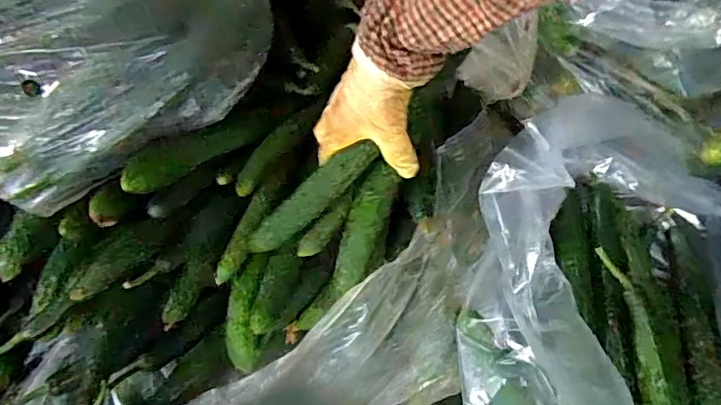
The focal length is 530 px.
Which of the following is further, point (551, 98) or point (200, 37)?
point (551, 98)

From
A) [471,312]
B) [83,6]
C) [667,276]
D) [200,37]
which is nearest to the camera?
[83,6]

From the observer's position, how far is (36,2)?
38.5cm

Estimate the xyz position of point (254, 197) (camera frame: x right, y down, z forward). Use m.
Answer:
(-0.105, -0.005, 0.522)

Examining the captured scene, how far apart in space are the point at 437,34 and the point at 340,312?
0.245m

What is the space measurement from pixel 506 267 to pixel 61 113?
15.34 inches

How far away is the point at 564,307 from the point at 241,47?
367 millimetres

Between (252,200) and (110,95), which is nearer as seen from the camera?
(110,95)

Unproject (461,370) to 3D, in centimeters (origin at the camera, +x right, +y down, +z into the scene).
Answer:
(9.5, 15.8, 50.0)

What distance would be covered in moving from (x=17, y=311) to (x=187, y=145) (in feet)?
0.777

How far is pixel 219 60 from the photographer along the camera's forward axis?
45.8 centimetres

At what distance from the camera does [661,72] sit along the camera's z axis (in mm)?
496

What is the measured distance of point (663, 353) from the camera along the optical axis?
0.518 meters

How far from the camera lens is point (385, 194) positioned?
18.48 inches

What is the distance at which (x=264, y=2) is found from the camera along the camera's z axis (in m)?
0.472

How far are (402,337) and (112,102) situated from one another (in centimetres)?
32.8

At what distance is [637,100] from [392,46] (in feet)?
0.893

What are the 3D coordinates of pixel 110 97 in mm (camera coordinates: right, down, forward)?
(-197, -83, 420)

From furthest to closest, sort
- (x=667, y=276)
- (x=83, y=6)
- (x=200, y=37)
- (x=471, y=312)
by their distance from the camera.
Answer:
(x=667, y=276)
(x=471, y=312)
(x=200, y=37)
(x=83, y=6)

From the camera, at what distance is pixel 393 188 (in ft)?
1.547

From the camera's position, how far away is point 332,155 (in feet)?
1.531

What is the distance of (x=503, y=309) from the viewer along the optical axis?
50.2 cm

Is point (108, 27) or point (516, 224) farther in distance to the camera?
point (516, 224)
